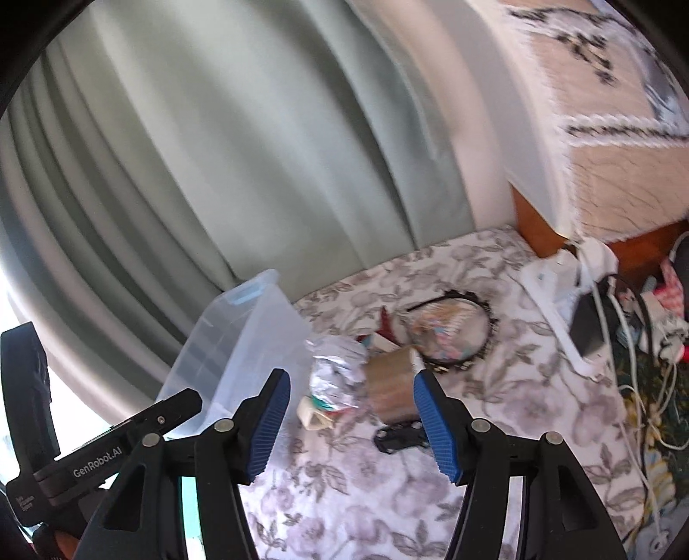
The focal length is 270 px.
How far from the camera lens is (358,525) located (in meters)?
0.219

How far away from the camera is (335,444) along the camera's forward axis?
31.7 centimetres

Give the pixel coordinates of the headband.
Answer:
(484, 327)

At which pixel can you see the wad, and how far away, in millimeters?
(336, 370), 293 millimeters

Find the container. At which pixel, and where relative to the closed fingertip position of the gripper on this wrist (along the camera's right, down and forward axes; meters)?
[262,327], offset (-0.121, -0.004, 0.223)

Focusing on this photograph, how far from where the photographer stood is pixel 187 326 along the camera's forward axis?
1.665ft

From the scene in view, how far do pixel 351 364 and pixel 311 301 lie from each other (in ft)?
1.121

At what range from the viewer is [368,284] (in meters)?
0.531

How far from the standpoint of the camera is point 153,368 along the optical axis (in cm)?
39.0

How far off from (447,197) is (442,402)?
1.412 ft

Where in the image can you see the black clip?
(398,437)

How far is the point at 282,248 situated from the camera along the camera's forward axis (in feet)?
1.639

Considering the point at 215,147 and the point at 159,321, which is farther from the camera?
the point at 159,321

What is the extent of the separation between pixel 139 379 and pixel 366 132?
0.590 meters

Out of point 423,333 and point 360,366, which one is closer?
point 360,366

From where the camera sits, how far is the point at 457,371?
30.4 cm

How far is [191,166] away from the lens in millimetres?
348

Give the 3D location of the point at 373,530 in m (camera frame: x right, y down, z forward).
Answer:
(0.026, 0.247, 0.208)

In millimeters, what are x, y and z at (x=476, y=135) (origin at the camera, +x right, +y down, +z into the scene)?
(214, -282, 337)

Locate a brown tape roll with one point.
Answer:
[389,383]

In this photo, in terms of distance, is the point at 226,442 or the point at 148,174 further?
the point at 148,174

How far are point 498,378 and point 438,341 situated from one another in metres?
0.094
